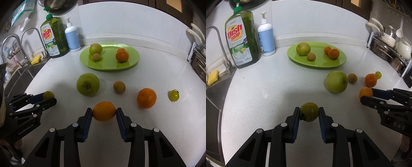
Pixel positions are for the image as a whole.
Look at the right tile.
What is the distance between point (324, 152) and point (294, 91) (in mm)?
138

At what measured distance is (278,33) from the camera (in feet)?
1.057

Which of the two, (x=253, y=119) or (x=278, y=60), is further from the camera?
(x=278, y=60)

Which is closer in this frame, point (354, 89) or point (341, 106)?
point (341, 106)

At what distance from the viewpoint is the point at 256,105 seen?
0.483ft

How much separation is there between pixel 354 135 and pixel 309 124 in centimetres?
8.7

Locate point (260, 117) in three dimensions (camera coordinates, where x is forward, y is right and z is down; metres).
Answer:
(0.130, -0.094, 0.064)

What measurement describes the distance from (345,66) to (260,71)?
28.0 centimetres

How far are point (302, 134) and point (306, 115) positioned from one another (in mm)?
47

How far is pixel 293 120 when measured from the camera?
83mm

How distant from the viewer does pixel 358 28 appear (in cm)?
42.1

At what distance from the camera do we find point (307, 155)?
0.092 meters

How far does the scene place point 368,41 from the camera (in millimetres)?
533

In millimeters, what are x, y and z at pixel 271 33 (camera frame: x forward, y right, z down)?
(247, -138, -188)

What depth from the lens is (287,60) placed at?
0.889 feet

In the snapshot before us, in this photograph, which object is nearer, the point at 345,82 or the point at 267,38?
the point at 345,82

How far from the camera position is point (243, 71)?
0.230 meters
